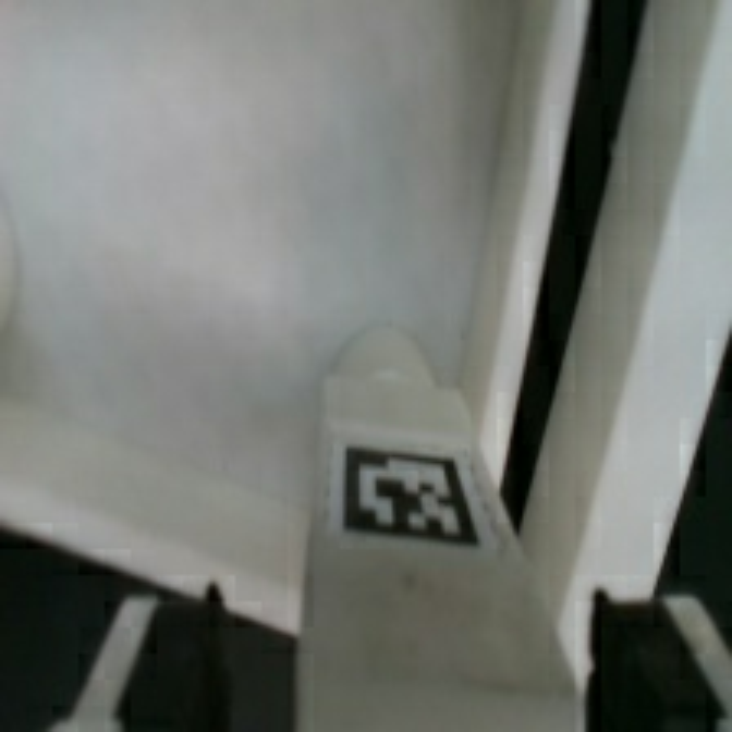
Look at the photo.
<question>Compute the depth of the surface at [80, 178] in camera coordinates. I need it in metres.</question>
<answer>Estimated at 0.135 m.</answer>
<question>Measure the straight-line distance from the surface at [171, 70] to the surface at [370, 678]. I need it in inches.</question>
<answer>roughly 4.3 in</answer>
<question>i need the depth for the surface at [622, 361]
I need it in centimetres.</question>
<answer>I'd say 12.4 cm.</answer>
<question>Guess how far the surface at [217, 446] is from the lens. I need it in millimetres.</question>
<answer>It's roughly 147 mm from the lens.</answer>
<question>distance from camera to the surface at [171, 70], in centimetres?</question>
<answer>That's 13.2 cm.</answer>
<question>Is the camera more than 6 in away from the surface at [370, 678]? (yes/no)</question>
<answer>No.</answer>
